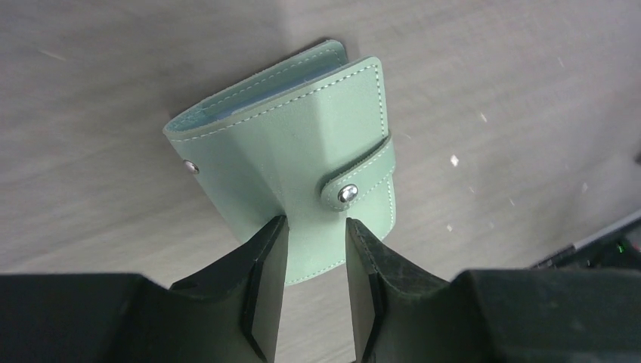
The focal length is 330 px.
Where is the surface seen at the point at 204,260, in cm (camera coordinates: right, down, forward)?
(-5.7, 3.9, 16.1)

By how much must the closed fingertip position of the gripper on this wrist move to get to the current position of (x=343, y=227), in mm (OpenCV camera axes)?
(15, 4, 12)

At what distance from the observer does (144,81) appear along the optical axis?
109 mm

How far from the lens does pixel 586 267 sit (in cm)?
38.6

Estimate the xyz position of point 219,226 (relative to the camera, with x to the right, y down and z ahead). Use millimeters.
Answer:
(-48, 21, 154)

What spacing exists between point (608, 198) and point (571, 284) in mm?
403

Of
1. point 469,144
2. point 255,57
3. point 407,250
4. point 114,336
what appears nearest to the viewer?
point 114,336

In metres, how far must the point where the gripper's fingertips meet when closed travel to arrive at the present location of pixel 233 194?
0.04

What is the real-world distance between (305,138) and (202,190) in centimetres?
5.1

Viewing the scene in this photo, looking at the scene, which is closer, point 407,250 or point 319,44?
point 319,44

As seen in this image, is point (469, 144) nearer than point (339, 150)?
No

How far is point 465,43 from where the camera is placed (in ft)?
0.50

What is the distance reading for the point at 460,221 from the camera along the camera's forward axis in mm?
237

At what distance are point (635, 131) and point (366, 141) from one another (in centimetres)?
28.1

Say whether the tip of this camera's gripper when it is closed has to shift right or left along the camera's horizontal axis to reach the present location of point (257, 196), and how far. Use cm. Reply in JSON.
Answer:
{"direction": "left", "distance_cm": 2.3}

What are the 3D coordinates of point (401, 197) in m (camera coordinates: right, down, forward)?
(0.048, 0.009, 0.195)

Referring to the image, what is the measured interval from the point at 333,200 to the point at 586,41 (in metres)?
0.18

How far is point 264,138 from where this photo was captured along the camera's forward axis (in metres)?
0.12

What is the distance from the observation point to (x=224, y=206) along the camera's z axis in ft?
0.45

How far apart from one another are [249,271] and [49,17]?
91 mm

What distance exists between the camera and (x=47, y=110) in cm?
10.2

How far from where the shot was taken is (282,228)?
0.13m

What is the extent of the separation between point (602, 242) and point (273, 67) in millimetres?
456

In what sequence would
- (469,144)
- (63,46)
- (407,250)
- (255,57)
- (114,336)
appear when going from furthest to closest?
(407,250) > (469,144) > (255,57) > (63,46) > (114,336)

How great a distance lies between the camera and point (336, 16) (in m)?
0.12

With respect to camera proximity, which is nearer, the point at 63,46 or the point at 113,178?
the point at 63,46

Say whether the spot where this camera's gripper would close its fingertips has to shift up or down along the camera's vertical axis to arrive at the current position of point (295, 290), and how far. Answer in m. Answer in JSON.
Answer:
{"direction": "down", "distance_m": 0.049}
